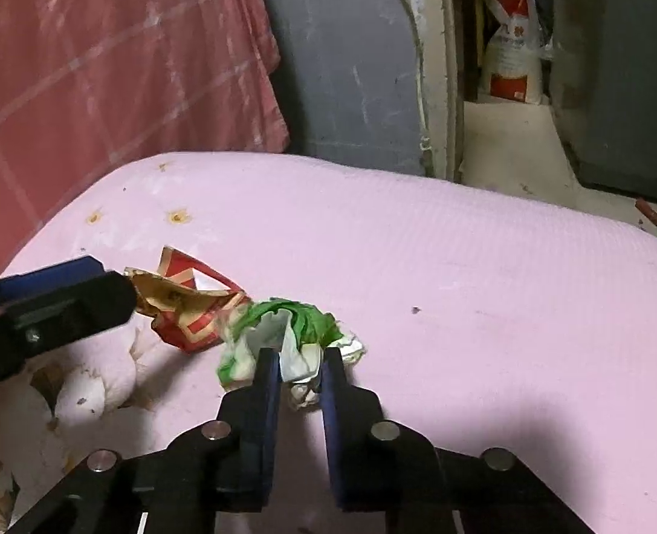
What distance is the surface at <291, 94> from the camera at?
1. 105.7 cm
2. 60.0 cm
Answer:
2
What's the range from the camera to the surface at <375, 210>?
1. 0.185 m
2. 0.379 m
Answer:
1
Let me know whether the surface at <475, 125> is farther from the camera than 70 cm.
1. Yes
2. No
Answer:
1
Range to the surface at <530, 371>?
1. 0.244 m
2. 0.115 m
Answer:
2
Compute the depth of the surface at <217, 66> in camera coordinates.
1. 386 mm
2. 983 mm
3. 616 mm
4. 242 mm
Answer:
1
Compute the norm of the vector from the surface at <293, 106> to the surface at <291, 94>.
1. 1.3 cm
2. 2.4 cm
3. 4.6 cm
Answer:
2
